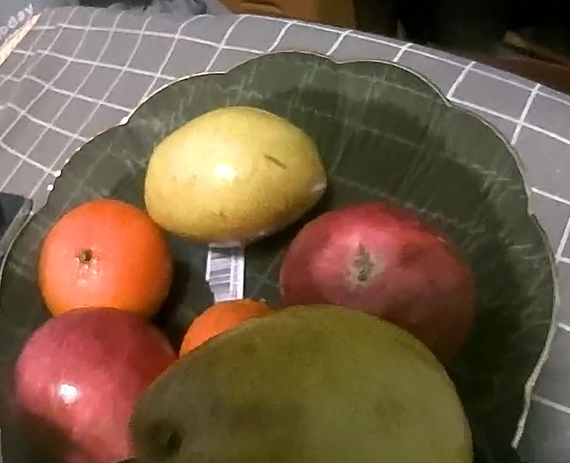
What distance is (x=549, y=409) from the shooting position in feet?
0.457

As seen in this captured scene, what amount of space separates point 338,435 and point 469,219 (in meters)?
0.136

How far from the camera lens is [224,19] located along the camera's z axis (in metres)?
0.315

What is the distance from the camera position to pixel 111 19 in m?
0.361

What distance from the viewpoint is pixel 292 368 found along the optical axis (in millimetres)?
78

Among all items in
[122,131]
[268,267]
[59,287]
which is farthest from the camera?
[122,131]

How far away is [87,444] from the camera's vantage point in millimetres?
137

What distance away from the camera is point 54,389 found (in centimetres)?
13.8

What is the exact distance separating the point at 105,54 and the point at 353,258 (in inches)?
12.28

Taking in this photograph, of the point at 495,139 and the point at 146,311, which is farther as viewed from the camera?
the point at 146,311

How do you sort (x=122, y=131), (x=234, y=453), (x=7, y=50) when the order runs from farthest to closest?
(x=7, y=50), (x=122, y=131), (x=234, y=453)

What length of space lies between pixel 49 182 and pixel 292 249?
0.233 metres

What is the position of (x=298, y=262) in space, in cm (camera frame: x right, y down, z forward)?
(0.4, 1.0, 15.4)

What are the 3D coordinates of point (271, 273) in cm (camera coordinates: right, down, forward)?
(-0.6, 1.9, 21.6)

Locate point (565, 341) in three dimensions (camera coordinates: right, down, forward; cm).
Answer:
(10.8, 4.0, 15.3)

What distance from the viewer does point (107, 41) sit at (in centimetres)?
35.5

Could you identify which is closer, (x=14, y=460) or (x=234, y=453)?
(x=234, y=453)

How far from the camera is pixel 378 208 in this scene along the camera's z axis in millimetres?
154

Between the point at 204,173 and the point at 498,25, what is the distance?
624 millimetres

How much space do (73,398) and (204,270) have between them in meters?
0.101

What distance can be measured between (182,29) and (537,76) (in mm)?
487

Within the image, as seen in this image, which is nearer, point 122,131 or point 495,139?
point 495,139

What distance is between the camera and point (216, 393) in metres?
0.078
